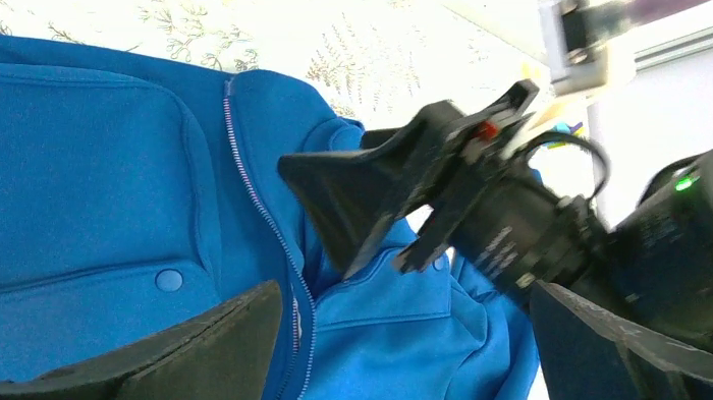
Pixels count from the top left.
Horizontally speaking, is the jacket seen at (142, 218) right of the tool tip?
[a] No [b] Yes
a
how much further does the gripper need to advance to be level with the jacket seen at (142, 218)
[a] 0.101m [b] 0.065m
a
